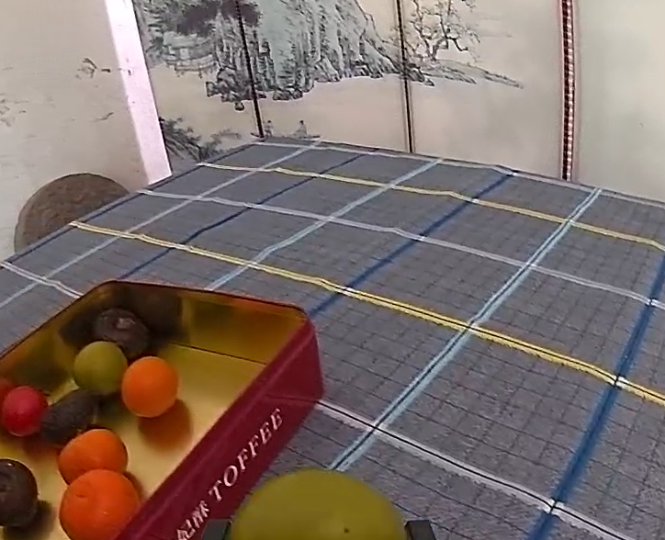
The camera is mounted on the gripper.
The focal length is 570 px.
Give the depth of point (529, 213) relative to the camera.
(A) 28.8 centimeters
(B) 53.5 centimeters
B

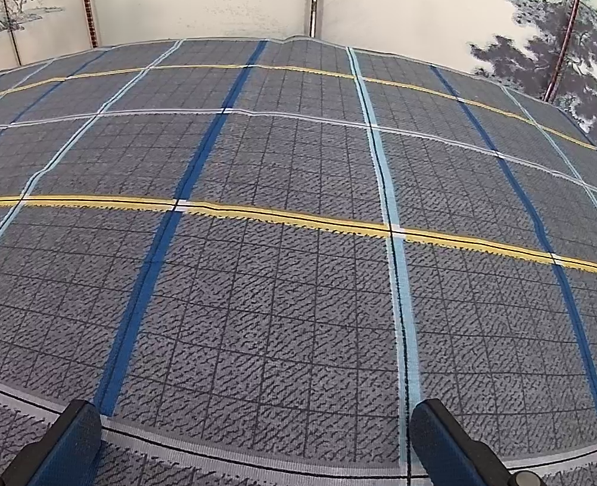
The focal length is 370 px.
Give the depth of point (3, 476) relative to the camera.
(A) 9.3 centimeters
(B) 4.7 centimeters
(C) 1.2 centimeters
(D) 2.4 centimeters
B

